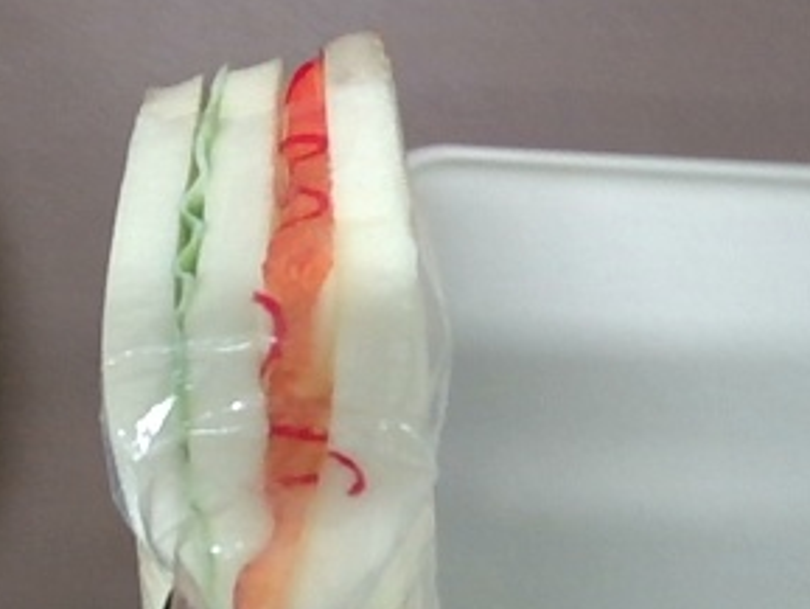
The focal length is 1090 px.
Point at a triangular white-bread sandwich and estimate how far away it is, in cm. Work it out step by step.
Pixel: (273, 355)
Edges: (105, 376), (441, 368)
Span in the image = sqrt((441 - 105)^2 + (376 - 368)^2) = 336 px
Physical span ≈ 4.8 cm
Distance = focal length * physical span / span in the image = 1090 * 4.8 / 336 = 15.6 cm
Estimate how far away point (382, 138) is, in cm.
17.5
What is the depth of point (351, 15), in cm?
33.2
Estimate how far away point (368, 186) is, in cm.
16.9
